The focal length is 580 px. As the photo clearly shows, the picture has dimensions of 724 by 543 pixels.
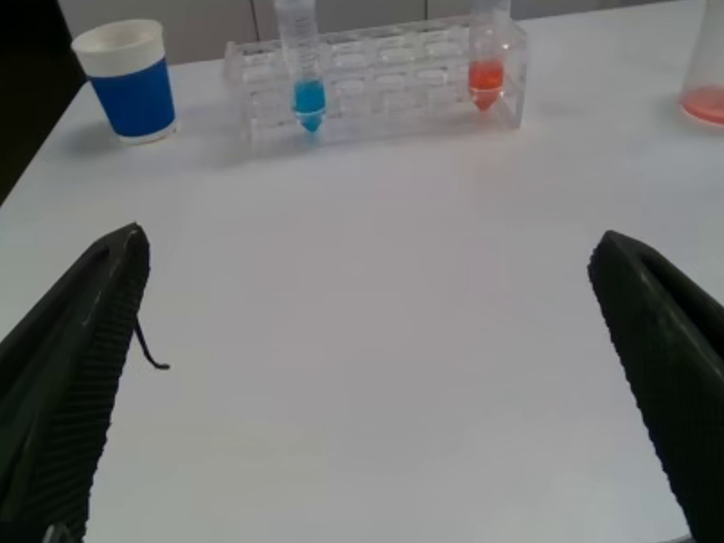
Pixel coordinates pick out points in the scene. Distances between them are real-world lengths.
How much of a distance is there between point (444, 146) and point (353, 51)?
113mm

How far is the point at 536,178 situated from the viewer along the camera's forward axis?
0.433m

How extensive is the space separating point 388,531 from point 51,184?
40.6cm

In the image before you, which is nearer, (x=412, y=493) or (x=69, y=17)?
(x=412, y=493)

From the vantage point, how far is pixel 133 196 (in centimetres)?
45.2

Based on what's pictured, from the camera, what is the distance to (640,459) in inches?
10.50

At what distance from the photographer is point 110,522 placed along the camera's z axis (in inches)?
10.04

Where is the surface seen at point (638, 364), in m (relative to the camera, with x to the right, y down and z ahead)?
(0.047, 0.016, 0.102)

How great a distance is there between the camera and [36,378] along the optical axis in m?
0.077

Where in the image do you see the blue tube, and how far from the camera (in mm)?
(300, 72), 463 mm

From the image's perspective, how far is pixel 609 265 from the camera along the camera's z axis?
11.2 cm

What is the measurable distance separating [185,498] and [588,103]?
44.8cm

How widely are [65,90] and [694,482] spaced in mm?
3027

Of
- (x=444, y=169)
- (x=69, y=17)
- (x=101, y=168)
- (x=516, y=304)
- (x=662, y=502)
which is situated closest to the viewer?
(x=662, y=502)

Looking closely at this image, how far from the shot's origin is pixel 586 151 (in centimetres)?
45.6

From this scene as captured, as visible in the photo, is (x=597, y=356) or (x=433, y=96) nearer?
(x=597, y=356)

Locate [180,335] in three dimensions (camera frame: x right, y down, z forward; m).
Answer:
(-0.108, 0.038, 0.336)

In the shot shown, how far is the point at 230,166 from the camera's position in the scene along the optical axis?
1.559 ft
